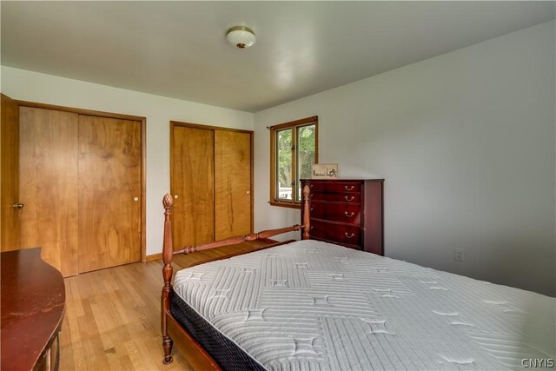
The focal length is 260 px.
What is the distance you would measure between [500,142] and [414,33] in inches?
46.4

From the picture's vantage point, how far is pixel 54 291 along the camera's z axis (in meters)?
0.97

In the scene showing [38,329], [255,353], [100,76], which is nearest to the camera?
[38,329]

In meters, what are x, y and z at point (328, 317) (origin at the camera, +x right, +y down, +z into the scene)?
(0.22, 0.56, 1.10)

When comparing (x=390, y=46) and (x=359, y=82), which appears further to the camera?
(x=359, y=82)

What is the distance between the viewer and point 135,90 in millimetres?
3479

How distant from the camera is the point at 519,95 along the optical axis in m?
2.10

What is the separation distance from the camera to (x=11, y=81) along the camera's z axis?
8.91 feet

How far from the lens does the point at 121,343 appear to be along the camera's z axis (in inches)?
72.6

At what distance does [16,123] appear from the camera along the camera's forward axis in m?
2.65

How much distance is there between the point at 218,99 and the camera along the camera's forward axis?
3.90 metres

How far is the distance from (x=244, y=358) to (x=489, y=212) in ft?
7.83

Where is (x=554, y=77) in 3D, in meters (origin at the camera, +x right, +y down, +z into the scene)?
(2.10, -0.82, 1.95)

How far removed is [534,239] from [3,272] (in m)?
3.37

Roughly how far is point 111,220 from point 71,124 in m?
1.25

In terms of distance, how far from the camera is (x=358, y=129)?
3.20 meters

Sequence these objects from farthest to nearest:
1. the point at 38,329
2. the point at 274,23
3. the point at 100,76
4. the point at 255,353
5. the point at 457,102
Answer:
the point at 100,76 > the point at 457,102 > the point at 274,23 > the point at 255,353 > the point at 38,329

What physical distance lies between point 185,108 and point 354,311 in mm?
3756

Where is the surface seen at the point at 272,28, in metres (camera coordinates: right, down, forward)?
(-0.04, -1.25, 2.04)

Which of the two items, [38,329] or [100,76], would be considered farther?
[100,76]

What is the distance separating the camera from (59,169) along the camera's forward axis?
117 inches

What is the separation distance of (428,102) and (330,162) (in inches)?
52.4
